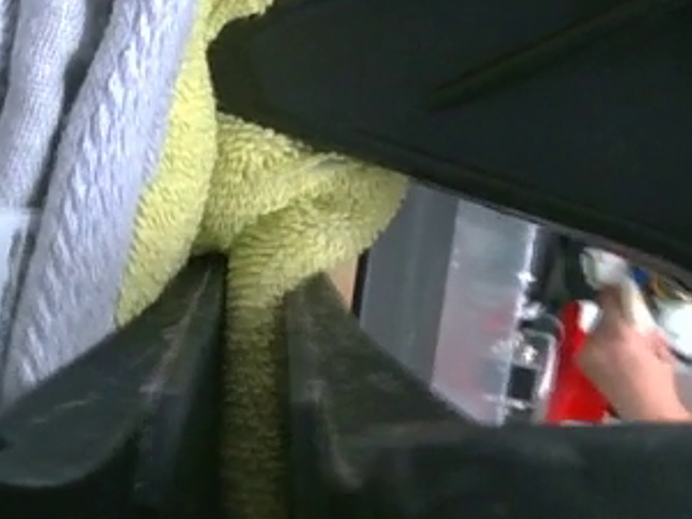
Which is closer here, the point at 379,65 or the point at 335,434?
the point at 335,434

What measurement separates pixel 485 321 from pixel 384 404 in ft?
1.664

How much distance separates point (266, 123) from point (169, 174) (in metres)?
0.020

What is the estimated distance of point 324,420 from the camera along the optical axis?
0.271 feet

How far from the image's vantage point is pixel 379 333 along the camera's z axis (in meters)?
0.312

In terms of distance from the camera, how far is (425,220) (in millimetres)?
349

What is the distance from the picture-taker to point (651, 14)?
0.122 m

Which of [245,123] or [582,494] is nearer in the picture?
[582,494]

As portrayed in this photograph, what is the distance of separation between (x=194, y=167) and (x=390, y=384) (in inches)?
1.93

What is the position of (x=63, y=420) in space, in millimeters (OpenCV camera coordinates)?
(-26, 15, 82)

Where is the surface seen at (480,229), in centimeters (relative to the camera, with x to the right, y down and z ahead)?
(7.2, -1.7, 49.5)

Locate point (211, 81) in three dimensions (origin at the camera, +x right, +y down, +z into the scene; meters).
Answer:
(-0.021, -0.027, 0.134)

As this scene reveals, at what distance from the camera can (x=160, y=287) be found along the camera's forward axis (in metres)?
0.126

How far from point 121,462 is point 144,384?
25mm

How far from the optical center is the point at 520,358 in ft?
2.636

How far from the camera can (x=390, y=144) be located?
0.429ft

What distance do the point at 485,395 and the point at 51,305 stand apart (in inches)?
22.56

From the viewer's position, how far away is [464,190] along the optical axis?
5.14 inches

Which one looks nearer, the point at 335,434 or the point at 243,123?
the point at 335,434

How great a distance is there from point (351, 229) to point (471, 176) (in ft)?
0.076

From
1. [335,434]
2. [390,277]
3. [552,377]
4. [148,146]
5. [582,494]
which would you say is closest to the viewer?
[582,494]

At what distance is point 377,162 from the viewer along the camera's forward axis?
0.133 meters

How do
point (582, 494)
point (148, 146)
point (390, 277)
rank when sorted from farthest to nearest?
point (390, 277)
point (148, 146)
point (582, 494)
